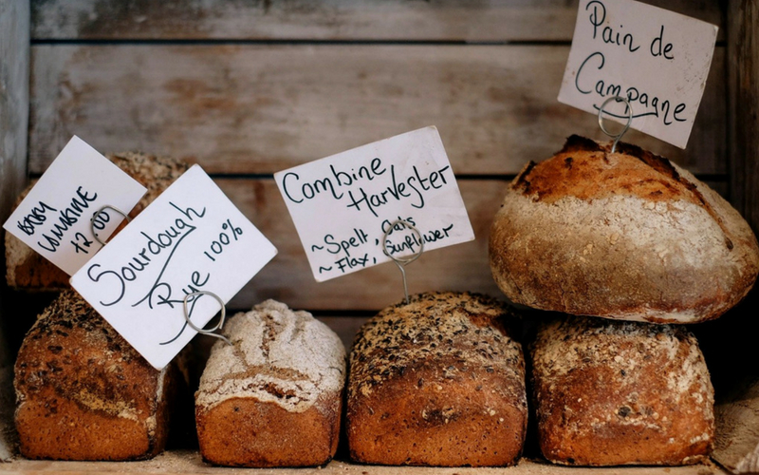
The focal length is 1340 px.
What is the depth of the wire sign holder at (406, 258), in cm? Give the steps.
Edges: (398, 218), (408, 303)
Physical span ≈ 5.6 cm
Apparent span = √((408 − 398)² + (303 − 218)²) = 86 px
Distance = focal length × physical span / apparent span = 1340 × 5.6 / 86 = 87.3 cm
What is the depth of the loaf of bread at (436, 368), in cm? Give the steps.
Edges: (347, 379), (525, 379)
Physical span ≈ 11.0 cm
Apparent span = 525 − 347 = 178 px
Distance = focal length × physical span / apparent span = 1340 × 11.0 / 178 = 82.8 cm
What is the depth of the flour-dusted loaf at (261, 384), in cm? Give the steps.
Edges: (269, 300), (269, 467)
Physical span ≈ 10.3 cm
Apparent span = 467 − 300 = 167 px
Distance = focal length × physical span / apparent span = 1340 × 10.3 / 167 = 82.6 cm
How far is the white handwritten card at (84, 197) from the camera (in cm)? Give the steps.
Edges: (111, 161), (38, 253)
Physical span ≈ 7.5 cm
Apparent span = √((111 − 38)² + (253 − 161)²) = 117 px
Distance = focal length × physical span / apparent span = 1340 × 7.5 / 117 = 85.9 cm
